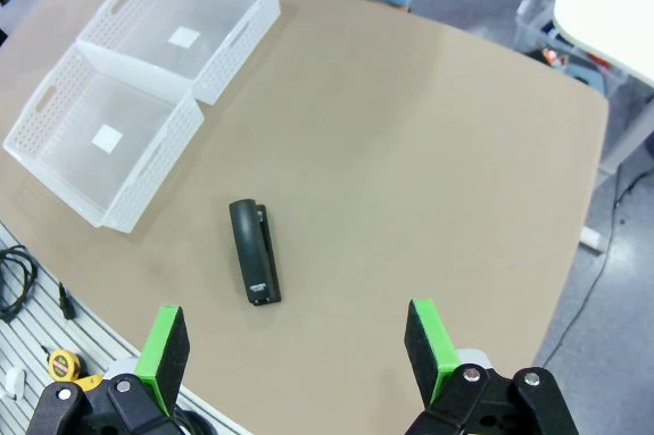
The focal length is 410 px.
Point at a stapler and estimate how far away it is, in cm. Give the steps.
Location: (254, 251)
Edge pixels: (245, 198), (263, 305)
Size in the image = √((263 − 245)² + (305 − 198)²) = 109 px
Real size ≈ 11.8 cm
Distance = focal length × real size ÷ size in the image = 410 × 11.8 ÷ 109 = 44.4 cm
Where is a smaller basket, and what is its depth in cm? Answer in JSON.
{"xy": [224, 17], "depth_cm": 63.3}
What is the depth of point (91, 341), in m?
0.631
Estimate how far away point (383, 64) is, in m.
0.540
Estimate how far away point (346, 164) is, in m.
0.500
